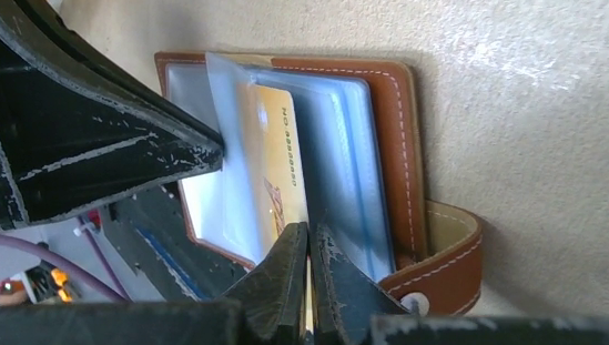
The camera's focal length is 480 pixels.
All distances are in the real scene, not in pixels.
Q: What's the as-the-crow-flies distance from the spot at x=498, y=170 to the spot at x=64, y=341?
A: About 10.8 cm.
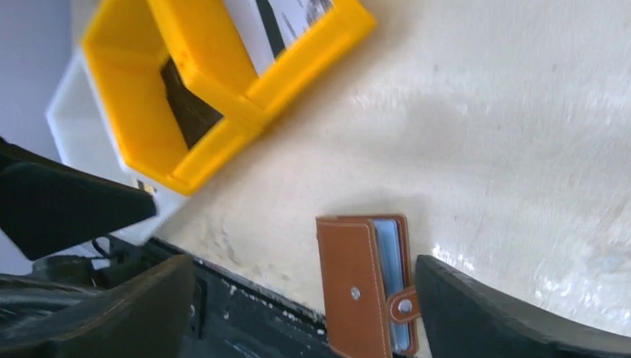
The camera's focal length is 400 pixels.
Q: What's the as-the-crow-flies distance from the spot at x=252, y=137 to the spot at x=186, y=163?
A: About 7.2 cm.
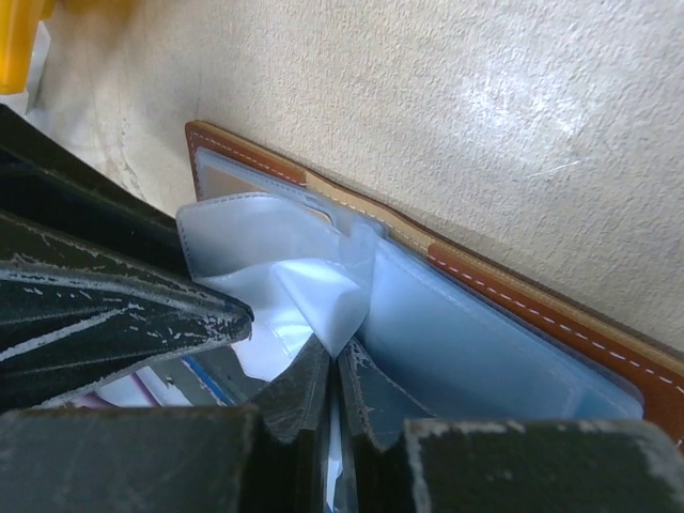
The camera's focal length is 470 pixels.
Q: What's the as-the-crow-flies distance from the spot at x=296, y=183 to the spot at x=165, y=387?
A: About 26.0 cm.
